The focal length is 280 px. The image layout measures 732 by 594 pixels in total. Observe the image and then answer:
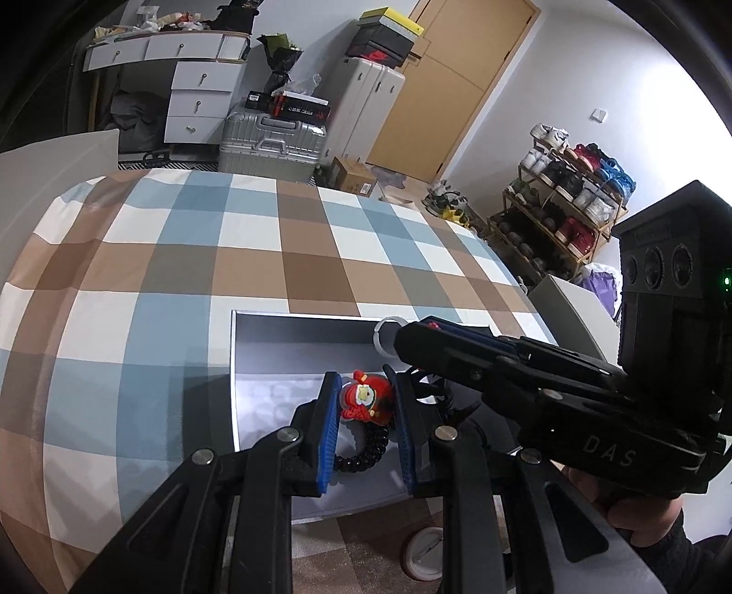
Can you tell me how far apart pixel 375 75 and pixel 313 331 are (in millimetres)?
1494

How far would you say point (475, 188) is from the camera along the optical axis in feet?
6.48

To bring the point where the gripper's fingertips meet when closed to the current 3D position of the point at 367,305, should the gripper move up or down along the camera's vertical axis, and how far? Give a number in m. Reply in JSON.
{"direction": "up", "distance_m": 0.041}

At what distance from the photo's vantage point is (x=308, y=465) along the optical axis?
0.07 m

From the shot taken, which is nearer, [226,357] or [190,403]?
[190,403]

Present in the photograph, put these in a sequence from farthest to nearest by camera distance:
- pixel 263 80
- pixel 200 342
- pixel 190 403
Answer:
1. pixel 263 80
2. pixel 200 342
3. pixel 190 403

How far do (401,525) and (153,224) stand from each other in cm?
33.6

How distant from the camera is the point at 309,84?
3.696ft

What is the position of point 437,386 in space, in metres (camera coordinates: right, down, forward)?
(0.043, 0.045, 0.164)

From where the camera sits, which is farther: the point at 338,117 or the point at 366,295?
the point at 338,117

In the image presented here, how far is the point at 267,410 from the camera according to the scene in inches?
6.27

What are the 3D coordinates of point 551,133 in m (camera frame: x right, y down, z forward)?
(1.029, -0.995, 1.073)

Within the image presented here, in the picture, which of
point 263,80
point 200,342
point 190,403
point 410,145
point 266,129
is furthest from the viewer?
point 410,145

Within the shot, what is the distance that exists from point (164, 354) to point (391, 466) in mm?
169

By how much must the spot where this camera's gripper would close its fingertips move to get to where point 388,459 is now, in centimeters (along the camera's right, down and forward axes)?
(1.5, 6.3, 3.8)

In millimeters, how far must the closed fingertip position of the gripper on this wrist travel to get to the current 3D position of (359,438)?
61

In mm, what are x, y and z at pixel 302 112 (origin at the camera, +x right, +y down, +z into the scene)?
(-282, -879, 985)

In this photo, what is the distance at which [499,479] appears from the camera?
0.06 metres

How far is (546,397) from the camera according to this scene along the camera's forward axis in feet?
0.22

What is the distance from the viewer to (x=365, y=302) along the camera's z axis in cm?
26.5

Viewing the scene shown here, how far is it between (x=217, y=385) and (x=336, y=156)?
151.2 centimetres

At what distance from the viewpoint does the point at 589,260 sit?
3.659 feet

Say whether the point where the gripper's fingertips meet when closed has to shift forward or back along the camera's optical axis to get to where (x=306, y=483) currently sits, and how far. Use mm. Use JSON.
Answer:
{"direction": "back", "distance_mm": 65}

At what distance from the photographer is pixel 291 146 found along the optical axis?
1.08 metres

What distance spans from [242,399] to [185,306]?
0.285ft

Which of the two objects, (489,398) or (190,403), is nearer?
(489,398)

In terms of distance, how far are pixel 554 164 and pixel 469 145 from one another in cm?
111.6
